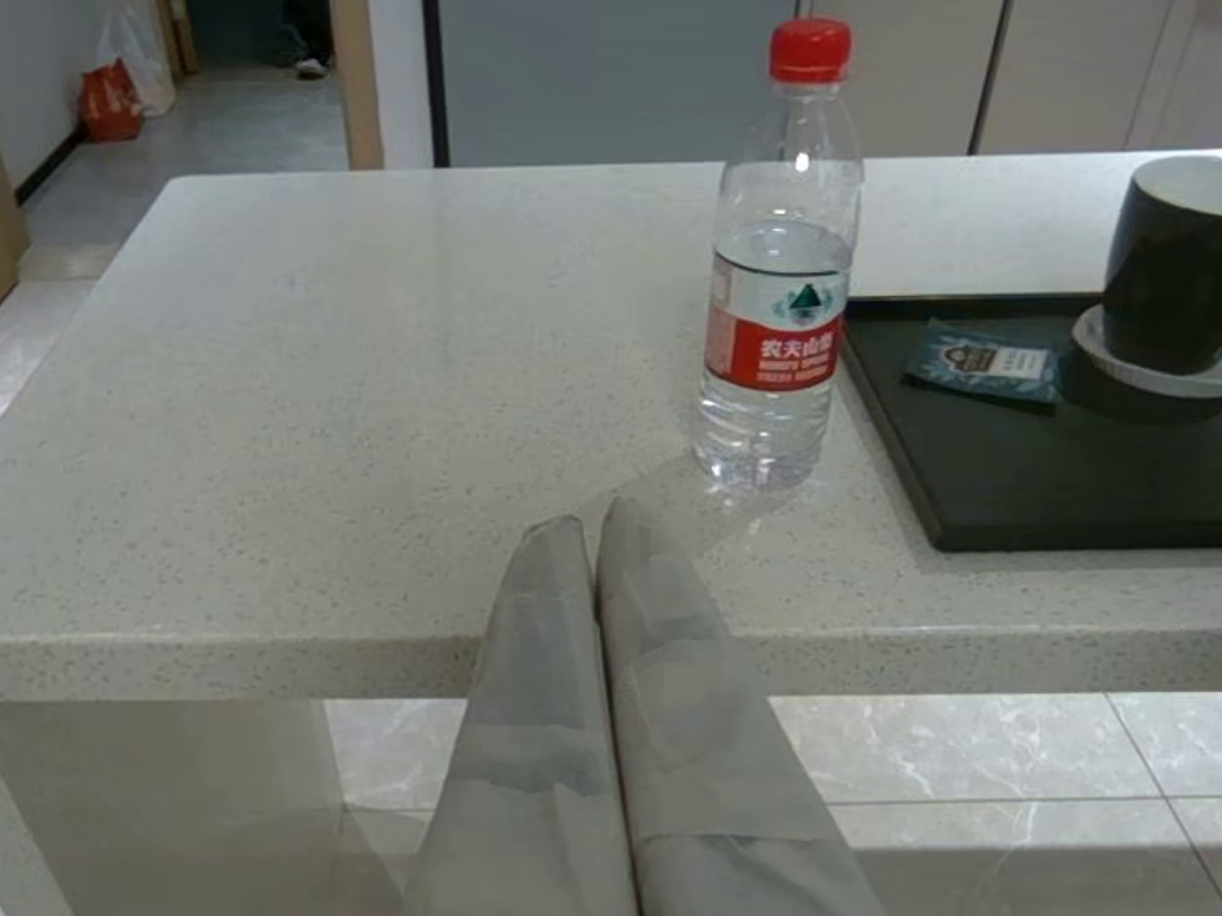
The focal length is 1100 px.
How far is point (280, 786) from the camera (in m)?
1.116
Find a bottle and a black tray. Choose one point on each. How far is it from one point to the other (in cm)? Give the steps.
Bottle: pixel (791, 184), depth ≈ 45.9 cm
Black tray: pixel (1125, 472), depth ≈ 55.7 cm
Offset in the image plane ≈ 22.5 cm
Depth offset = 55.7 - 45.9 = 9.8 cm
Straight-line distance = √(offset in the image plane² + depth offset²) = √(22.5² + 9.8²) = 24.5 cm
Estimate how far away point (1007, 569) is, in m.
0.501
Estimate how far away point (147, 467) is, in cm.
58.3
